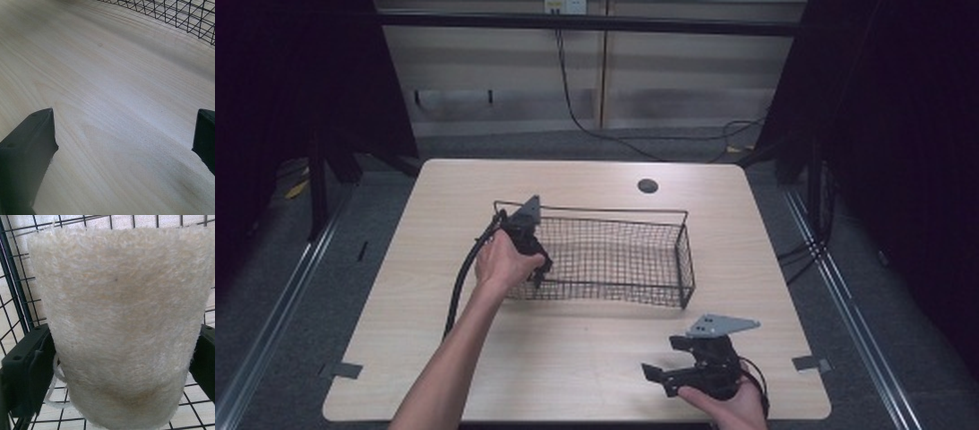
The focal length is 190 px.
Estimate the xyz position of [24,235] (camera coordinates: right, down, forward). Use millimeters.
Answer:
(-46, -48, 104)

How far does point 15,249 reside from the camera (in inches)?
4.19

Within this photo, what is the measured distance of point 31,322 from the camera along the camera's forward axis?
0.395 feet

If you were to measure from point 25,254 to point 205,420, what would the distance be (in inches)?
6.99

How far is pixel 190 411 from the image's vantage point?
0.153 metres

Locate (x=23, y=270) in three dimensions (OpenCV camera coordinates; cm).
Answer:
(-4.9, -3.0, 11.1)

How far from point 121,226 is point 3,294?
0.263ft

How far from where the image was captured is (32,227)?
0.336 ft

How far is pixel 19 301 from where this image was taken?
0.116 meters

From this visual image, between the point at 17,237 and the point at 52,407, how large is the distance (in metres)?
0.122

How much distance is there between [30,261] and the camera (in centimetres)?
10.9

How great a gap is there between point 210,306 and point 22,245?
119 millimetres

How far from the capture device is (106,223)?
0.105 metres

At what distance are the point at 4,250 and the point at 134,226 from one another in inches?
2.83

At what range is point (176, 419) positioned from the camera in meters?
0.155

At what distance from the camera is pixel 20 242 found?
0.105 meters

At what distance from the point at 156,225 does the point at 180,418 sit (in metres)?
0.142

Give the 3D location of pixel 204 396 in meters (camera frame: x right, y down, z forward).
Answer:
(0.073, 0.055, 0.147)
